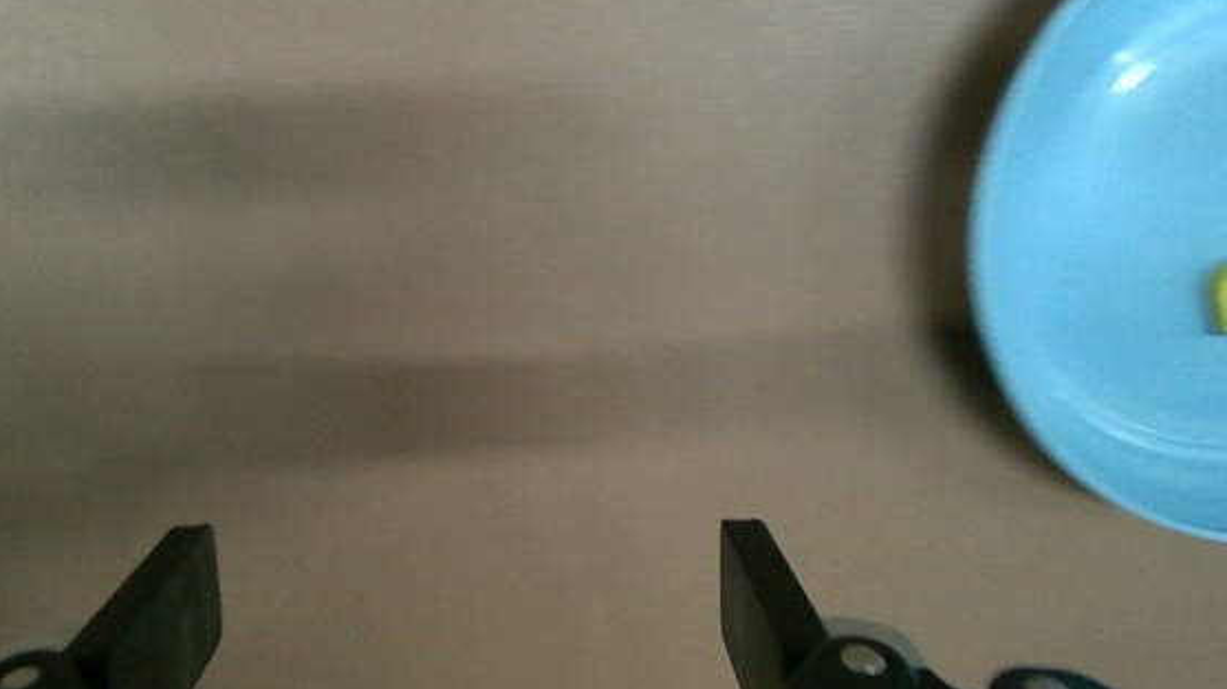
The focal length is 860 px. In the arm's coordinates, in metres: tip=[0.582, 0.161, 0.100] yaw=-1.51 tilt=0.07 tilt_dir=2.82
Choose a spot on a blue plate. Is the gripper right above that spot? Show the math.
Blue plate: at (1102, 177)
Spot straight below the gripper: (497, 354)
Offset right in the image ~ 0.179 m
Offset up in the image ~ 0.054 m
Image right, in the arm's axes = (cos(yaw), sin(yaw)) = (cos(-1.51), sin(-1.51)) = (0.061, -0.998)
Image up, in the arm's axes = (-sin(yaw), cos(yaw)) = (0.998, 0.061)
Move = offset right * image right + offset up * image up = 0.179 * (0.061, -0.998) + 0.054 * (0.998, 0.061) = (0.065, -0.175) m
Goal = tip + move = (0.582, 0.161) + (0.065, -0.175) = (0.647, -0.014) m
Distance to move = sqrt(0.065**2 + (-0.175)**2) = 0.187 m
Lined up (within 0.02 m)? 0.187 >= 0.02, so no
